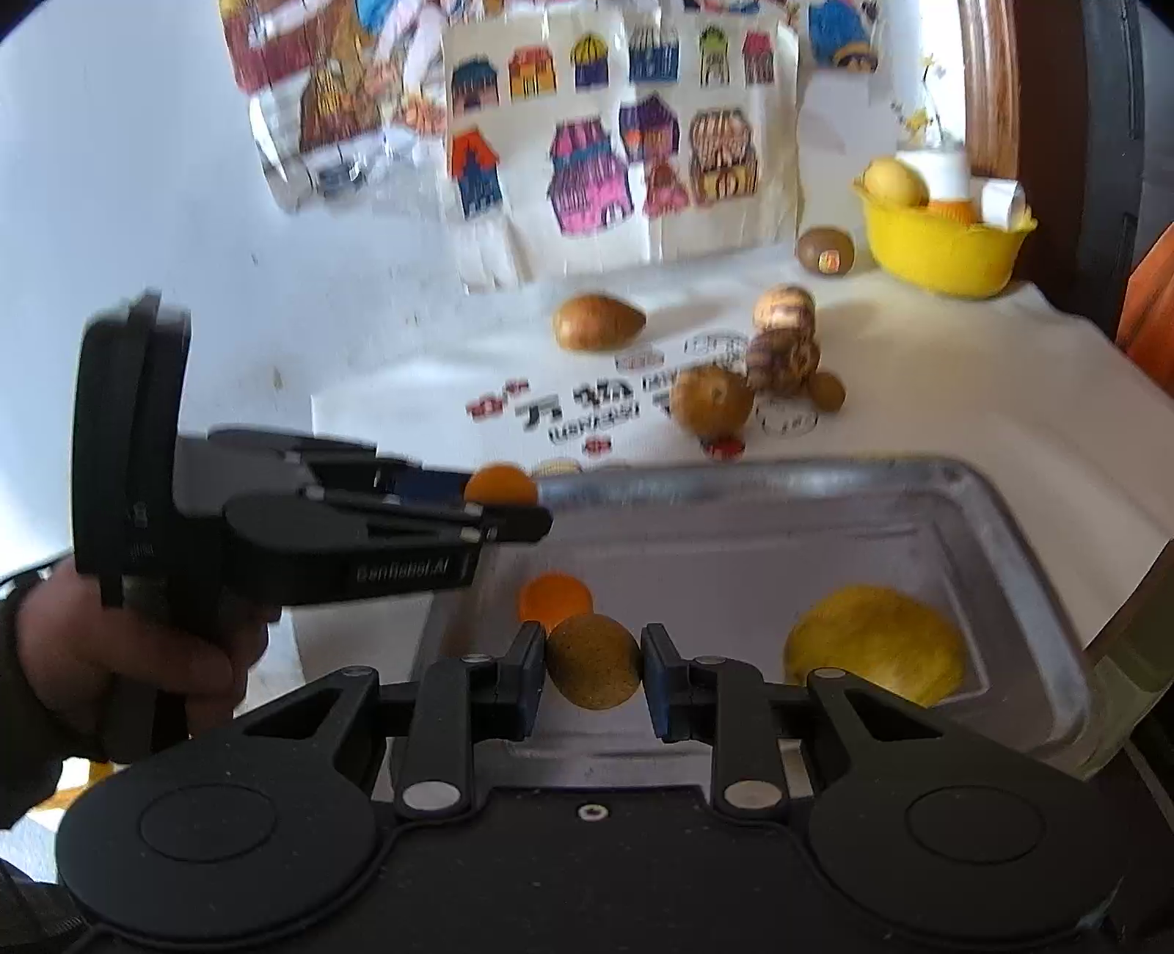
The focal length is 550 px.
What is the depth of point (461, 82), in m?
0.339
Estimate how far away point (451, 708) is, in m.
0.077
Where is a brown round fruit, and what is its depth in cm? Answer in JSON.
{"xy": [593, 661], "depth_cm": 12.4}
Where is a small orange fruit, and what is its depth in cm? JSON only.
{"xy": [555, 599], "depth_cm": 23.6}
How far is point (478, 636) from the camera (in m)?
0.258
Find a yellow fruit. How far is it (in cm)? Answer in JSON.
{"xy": [874, 643], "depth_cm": 16.2}
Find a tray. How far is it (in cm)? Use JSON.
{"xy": [991, 507], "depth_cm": 24.4}
